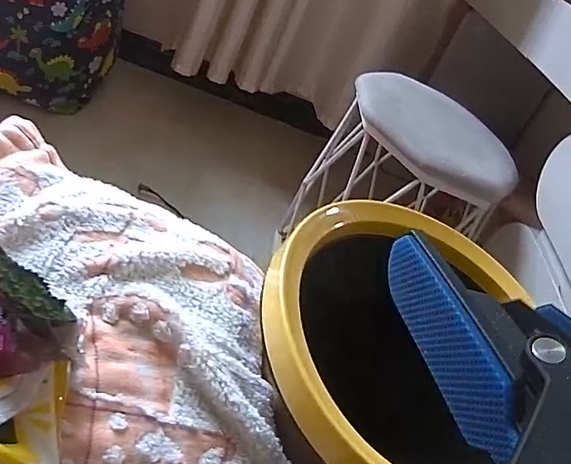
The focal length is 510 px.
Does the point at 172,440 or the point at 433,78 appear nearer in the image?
the point at 172,440

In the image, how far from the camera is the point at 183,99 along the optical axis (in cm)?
140.4

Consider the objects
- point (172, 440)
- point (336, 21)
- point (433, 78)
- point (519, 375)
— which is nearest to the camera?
point (519, 375)

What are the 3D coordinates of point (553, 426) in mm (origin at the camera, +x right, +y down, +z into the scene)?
(40, 30, 64)

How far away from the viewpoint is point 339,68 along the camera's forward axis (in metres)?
1.348

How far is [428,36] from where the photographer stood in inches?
50.95

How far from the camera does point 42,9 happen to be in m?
0.885

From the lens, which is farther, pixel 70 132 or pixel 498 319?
pixel 70 132

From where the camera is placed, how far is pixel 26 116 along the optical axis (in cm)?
105.8

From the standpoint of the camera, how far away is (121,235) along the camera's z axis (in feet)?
1.021

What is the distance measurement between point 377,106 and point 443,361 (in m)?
0.783

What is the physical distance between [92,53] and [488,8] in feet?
3.244

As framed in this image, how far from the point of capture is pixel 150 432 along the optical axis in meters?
0.235

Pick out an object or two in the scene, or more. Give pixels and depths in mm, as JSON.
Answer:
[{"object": "white stool", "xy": [425, 142], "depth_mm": 800}, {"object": "dinosaur-print hamper", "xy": [28, 18], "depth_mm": 891}, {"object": "dark green wrapper", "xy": [24, 291], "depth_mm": 182}]

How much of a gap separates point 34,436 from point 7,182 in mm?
174

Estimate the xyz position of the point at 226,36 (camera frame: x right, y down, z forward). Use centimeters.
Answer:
(-14.3, -49.8, 123.0)

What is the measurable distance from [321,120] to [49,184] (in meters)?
1.187

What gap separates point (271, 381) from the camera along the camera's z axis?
297mm
